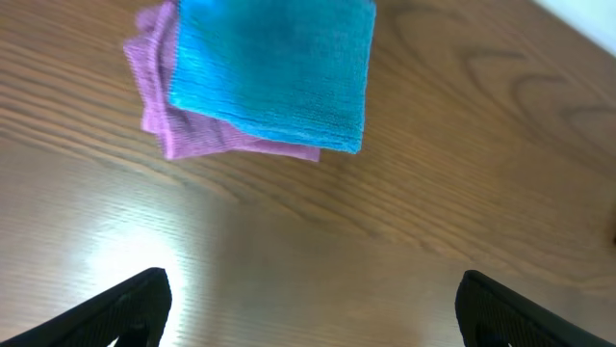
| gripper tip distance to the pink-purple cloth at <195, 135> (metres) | 0.185 |
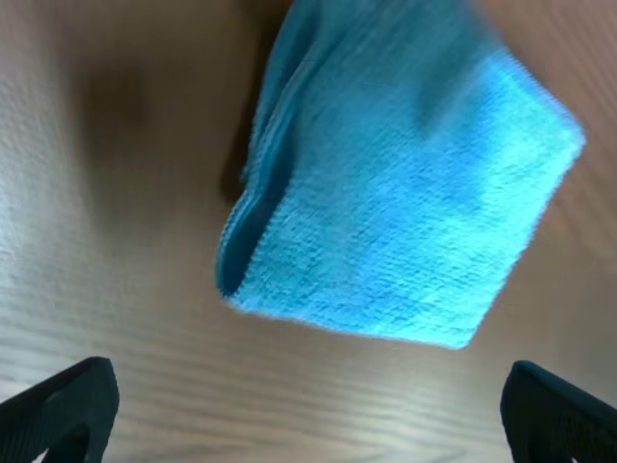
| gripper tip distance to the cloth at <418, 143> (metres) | 0.090 |
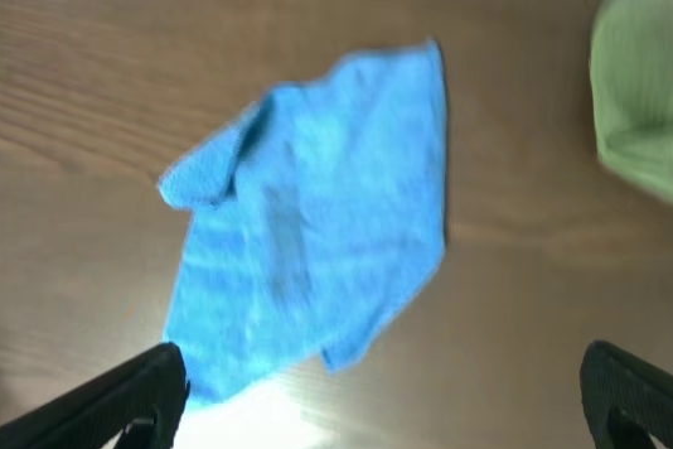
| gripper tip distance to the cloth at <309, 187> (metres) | 0.260 |
